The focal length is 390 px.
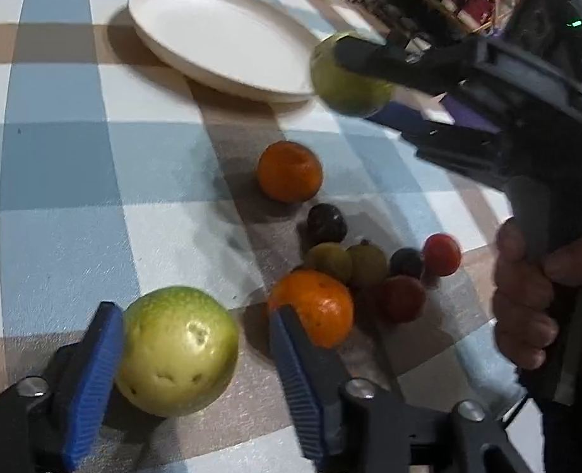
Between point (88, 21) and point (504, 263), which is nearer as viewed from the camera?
point (504, 263)

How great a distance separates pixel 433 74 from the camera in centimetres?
16.2

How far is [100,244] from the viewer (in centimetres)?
17.1

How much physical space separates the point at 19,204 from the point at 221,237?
109mm

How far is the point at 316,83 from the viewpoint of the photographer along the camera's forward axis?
0.198 meters

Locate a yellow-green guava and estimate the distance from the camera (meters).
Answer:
[177, 351], 0.109 meters

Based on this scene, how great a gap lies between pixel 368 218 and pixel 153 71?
0.634 feet

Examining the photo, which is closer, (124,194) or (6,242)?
(6,242)

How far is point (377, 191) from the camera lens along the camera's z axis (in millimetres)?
306

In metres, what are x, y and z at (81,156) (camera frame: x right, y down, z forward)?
(-0.116, -0.045, 0.191)

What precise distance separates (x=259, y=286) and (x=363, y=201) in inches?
4.84

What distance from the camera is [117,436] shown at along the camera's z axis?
0.131 meters

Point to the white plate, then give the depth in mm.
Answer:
(226,31), 335 mm

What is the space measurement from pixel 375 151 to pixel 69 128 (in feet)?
0.828

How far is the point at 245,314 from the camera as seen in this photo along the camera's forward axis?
19.2 cm

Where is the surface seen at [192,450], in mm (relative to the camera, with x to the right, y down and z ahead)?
(-36, 92, 144)

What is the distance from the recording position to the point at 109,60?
0.802 ft

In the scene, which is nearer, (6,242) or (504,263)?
(6,242)

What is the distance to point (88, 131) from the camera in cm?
20.2
